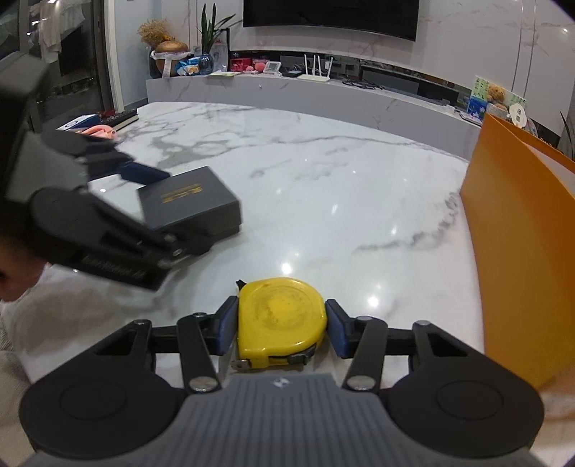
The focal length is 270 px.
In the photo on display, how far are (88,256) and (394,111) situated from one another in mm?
1615

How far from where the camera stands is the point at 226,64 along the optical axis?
1789 millimetres

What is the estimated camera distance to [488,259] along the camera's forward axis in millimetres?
175

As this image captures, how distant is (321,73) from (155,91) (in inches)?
59.15

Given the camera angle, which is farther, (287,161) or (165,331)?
(287,161)

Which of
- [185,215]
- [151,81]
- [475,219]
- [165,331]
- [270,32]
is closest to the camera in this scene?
[165,331]

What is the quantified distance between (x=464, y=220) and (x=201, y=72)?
7.147 feet

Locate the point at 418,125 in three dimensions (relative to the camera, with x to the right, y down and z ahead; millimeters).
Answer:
(768, -661, 1312)

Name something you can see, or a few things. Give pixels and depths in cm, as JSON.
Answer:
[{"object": "low grey TV console", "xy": [323, 97], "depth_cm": 147.5}, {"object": "yellow tape measure", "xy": [281, 318], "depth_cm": 11.8}]

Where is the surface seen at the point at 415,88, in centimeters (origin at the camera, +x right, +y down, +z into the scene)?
(84.9, -98.7, 139.1)

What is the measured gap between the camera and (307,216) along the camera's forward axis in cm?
23.9

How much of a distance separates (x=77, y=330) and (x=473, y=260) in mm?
326

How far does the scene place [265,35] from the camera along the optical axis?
5.121ft

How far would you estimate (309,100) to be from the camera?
1.528m

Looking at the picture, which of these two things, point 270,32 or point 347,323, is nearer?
point 347,323

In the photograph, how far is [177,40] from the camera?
1.800m

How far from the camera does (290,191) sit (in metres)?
0.270

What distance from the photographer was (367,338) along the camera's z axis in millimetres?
81
